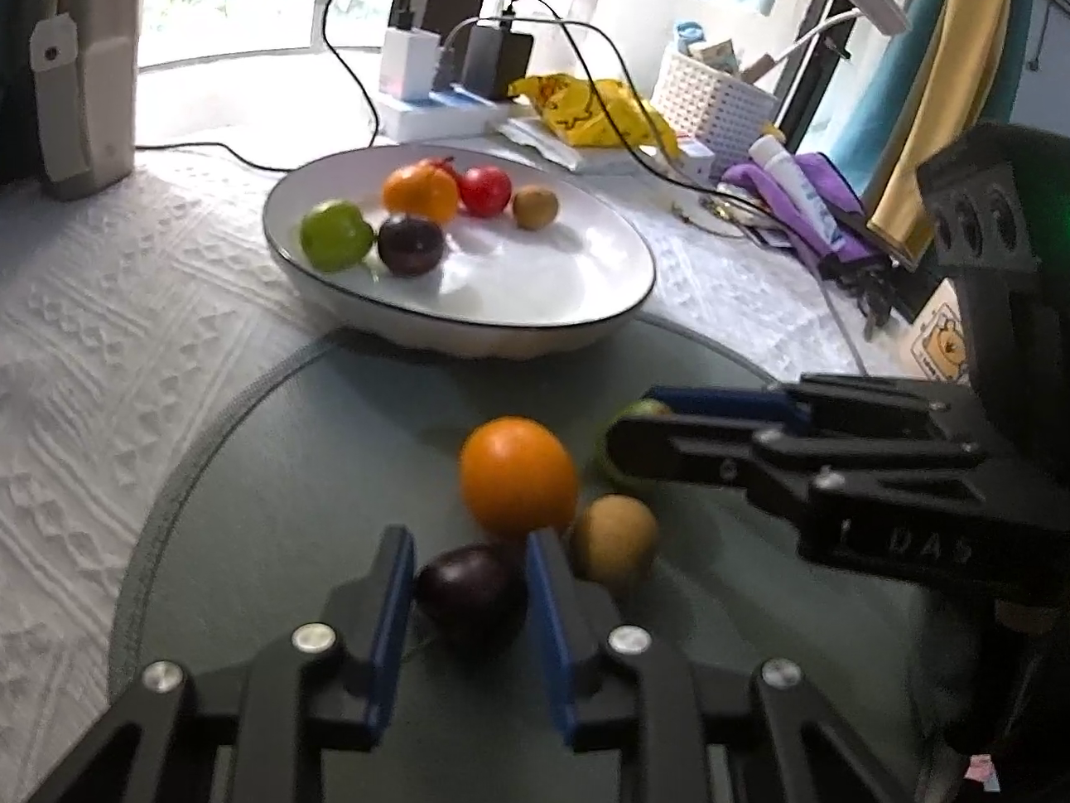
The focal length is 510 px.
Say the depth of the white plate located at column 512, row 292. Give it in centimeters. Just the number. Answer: 21.6
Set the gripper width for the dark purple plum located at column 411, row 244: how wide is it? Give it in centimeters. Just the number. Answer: 2.8
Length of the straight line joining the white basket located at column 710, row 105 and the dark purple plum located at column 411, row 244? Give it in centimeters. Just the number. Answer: 38.8
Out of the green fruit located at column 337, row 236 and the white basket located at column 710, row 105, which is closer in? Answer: green fruit
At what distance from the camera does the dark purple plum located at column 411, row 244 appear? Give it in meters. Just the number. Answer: 0.193
